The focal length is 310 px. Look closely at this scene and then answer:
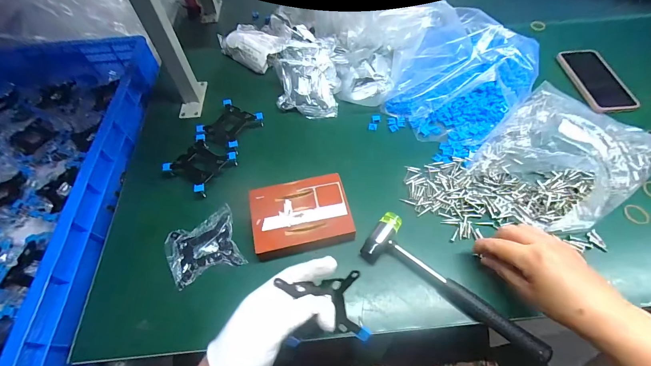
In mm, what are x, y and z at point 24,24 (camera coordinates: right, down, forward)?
(-640, -338, 653)

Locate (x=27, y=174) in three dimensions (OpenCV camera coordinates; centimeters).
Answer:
(-51.2, -1.4, 52.8)

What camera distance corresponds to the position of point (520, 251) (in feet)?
1.121

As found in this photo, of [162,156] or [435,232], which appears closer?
[435,232]

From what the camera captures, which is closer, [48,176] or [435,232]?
[435,232]

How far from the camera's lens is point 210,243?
0.441 metres

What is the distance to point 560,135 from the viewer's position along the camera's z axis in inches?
17.23

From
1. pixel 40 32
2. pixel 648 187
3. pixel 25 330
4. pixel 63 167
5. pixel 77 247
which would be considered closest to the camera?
pixel 25 330

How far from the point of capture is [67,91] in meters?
0.638

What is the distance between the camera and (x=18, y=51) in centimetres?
68.2

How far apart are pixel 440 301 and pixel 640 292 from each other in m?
0.253

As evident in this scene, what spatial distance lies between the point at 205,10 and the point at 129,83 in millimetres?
313

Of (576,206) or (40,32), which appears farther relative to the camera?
(40,32)

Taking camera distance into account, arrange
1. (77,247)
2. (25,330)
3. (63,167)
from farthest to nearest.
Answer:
(63,167) > (77,247) > (25,330)

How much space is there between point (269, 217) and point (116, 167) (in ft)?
0.942

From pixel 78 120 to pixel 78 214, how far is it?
12.04 inches

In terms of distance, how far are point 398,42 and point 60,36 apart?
0.723 meters

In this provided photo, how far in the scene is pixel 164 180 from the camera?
488mm

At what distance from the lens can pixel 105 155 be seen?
0.485 metres

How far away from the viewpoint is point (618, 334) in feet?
0.932

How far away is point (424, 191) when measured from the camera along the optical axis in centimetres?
47.5

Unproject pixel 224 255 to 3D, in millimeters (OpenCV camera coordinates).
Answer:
(-143, 102, 434)

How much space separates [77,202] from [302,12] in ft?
1.980
